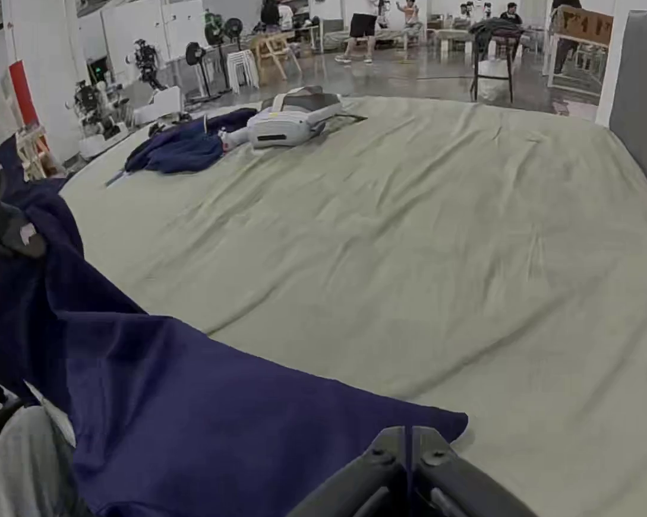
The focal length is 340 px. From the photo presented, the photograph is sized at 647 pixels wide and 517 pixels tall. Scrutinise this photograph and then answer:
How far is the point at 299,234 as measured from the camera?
1.577 feet

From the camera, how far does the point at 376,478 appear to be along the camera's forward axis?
2.82 inches

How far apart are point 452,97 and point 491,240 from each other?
311.1cm

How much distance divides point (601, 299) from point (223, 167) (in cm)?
75.1

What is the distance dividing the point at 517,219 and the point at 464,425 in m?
0.321

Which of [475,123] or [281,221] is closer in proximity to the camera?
[281,221]

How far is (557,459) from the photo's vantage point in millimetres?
184

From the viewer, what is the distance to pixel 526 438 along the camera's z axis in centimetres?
20.7

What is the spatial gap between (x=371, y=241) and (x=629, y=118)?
770 millimetres

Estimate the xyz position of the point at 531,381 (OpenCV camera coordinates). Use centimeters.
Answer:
(17.8, 10.9, 24.2)

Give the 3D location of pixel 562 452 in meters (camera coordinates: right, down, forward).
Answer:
(0.178, 0.154, 0.186)

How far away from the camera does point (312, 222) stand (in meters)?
0.499

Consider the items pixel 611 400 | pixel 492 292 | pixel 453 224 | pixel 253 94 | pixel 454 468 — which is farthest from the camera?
pixel 253 94

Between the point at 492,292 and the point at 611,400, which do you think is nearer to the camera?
the point at 611,400

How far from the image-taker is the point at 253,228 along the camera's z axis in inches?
20.38

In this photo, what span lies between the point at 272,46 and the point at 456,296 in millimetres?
5696

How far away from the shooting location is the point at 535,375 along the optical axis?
0.245 metres

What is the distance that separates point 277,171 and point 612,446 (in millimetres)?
670

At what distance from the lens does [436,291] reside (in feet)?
1.146

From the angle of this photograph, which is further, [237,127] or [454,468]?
[237,127]

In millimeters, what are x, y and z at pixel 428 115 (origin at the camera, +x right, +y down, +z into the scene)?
(264, -393, 834)

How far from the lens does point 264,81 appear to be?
463.5 cm

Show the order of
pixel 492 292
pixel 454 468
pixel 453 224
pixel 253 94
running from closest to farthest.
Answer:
pixel 454 468
pixel 492 292
pixel 453 224
pixel 253 94
